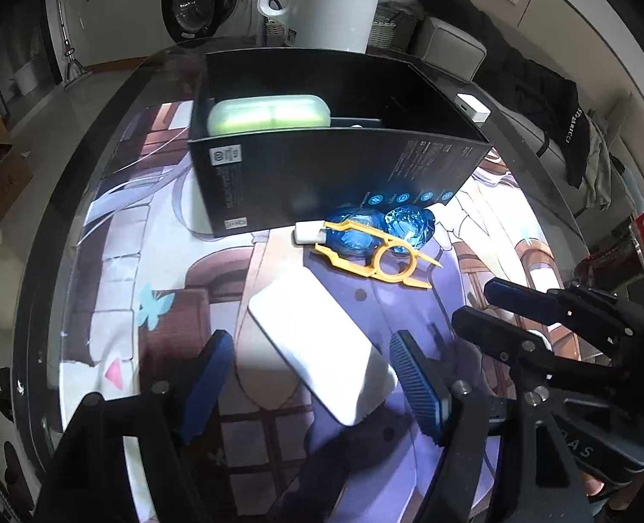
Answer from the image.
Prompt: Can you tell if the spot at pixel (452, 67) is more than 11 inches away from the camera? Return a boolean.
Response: True

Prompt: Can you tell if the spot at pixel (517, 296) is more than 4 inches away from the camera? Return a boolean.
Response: True

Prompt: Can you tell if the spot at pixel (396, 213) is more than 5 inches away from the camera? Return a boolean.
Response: True

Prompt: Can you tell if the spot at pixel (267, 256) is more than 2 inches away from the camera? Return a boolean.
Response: True

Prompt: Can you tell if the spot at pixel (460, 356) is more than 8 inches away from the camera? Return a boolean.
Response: False

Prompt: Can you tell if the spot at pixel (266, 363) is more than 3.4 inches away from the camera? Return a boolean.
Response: True

